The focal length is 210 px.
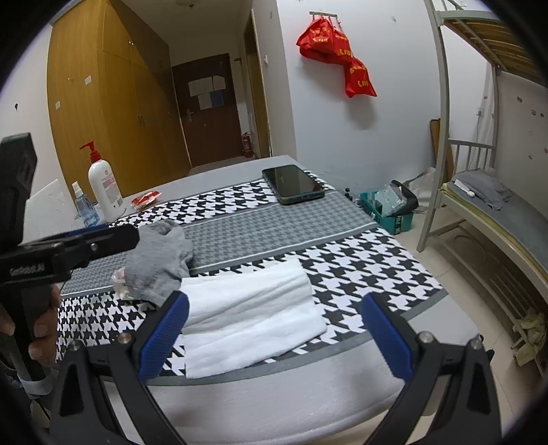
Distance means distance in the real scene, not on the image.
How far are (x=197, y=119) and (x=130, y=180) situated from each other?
7.985 ft

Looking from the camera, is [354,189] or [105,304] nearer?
[105,304]

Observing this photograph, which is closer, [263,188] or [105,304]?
[105,304]

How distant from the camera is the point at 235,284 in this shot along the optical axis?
17.3cm

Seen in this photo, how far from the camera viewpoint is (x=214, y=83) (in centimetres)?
286.4

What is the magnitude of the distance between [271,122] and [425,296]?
1931 mm

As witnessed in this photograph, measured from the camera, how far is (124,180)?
125.2 centimetres

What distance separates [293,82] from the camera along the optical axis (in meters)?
1.039

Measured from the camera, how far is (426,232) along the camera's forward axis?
3.508 feet

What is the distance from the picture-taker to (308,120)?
1196mm

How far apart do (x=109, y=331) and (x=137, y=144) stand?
1.944 metres

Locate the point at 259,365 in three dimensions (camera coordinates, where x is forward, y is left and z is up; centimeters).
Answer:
(13.1, 1.1, -9.6)

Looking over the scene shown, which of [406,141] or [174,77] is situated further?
[174,77]

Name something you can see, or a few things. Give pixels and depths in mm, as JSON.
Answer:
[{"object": "table", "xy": [308, 401], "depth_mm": 104}, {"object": "phone", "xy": [293, 185], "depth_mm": 353}, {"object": "folded white towel", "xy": [253, 315], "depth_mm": 162}, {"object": "patterned cloth", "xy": [260, 233], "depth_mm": 268}]

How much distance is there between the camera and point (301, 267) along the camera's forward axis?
0.202 metres

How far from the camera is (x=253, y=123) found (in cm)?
284.5

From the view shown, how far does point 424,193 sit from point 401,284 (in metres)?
1.750

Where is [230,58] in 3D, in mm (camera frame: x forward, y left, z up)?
(2642, 770, 3049)
